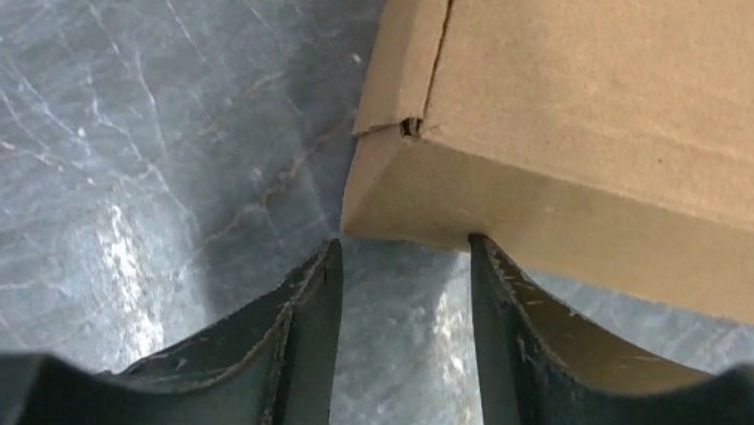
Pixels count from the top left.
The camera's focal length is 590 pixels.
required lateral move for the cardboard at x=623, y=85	Right.
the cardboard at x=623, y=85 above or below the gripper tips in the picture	Above.
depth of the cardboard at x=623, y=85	12cm.
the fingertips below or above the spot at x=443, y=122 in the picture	Below.
